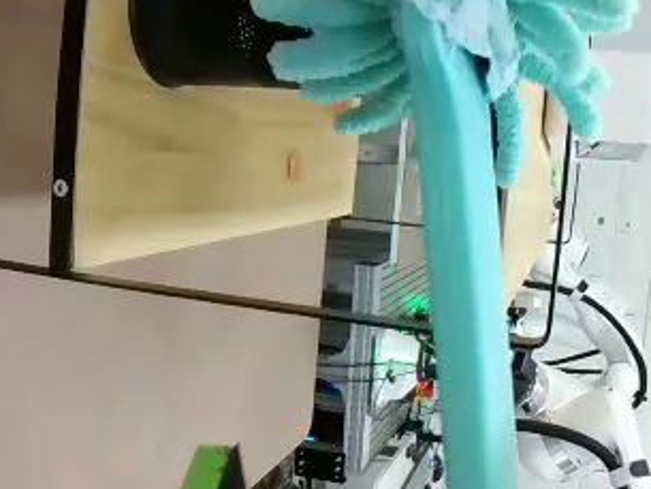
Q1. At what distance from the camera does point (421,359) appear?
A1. 218.4 centimeters

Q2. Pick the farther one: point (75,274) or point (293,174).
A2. Point (293,174)

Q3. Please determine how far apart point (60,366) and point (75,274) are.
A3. 28.2 centimeters

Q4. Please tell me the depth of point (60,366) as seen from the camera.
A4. 57.8 centimeters

